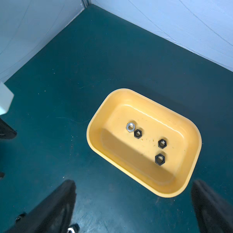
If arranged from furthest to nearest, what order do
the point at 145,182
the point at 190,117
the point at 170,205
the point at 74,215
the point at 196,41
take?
1. the point at 196,41
2. the point at 190,117
3. the point at 74,215
4. the point at 170,205
5. the point at 145,182

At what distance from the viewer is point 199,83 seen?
0.388 metres

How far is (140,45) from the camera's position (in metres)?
0.478

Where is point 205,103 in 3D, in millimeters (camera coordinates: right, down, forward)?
(266, -35, 362)

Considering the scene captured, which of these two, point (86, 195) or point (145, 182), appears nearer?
point (145, 182)

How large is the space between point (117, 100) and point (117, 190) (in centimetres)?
21.5

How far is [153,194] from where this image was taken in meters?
0.309

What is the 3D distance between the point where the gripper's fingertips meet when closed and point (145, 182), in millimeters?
201

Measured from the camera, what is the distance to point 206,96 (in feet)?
1.213

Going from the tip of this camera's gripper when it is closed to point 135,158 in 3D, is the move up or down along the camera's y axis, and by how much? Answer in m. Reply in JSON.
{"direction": "down", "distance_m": 0.054}

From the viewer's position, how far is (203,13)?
0.321 metres

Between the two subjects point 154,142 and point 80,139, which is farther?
point 80,139

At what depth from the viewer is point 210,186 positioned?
0.291 m

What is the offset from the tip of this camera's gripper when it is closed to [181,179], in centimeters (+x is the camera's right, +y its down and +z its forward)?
(13.2, 7.9, 17.7)

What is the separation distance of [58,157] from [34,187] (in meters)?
0.083

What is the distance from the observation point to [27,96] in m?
0.472

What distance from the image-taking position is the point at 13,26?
0.458 meters

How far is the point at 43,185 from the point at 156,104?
1.143 ft

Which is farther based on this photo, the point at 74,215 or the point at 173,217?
the point at 74,215

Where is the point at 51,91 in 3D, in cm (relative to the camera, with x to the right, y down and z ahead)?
(-21.6, -8.0, 46.5)

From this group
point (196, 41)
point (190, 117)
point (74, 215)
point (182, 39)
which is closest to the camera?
point (74, 215)

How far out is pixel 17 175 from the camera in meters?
0.381

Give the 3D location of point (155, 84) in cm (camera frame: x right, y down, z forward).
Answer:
(13.0, -9.7, 41.3)

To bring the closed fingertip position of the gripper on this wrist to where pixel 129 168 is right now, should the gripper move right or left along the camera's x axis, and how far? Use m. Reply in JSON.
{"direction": "right", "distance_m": 0.025}

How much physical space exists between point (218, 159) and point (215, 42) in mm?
311

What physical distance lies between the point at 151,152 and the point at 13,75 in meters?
0.550

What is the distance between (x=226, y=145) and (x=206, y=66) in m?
0.245
